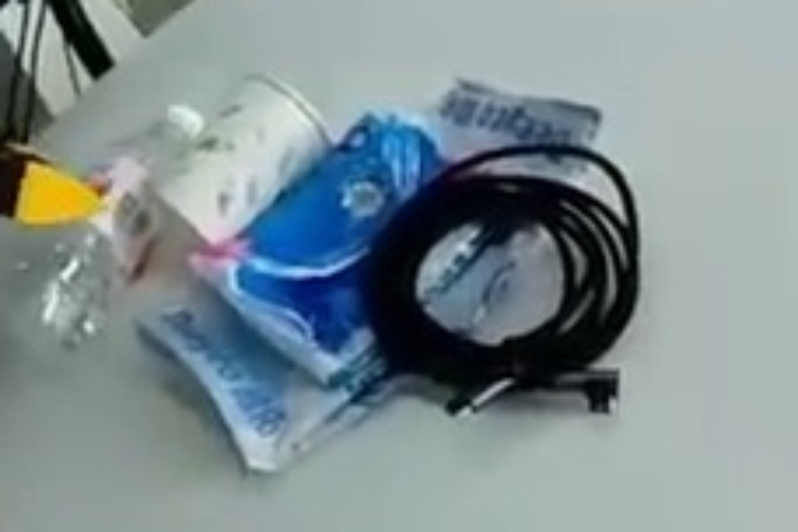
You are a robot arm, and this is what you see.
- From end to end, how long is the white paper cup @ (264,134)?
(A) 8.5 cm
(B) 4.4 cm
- (A) 8.5 cm
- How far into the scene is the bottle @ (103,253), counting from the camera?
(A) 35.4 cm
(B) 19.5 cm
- (A) 35.4 cm
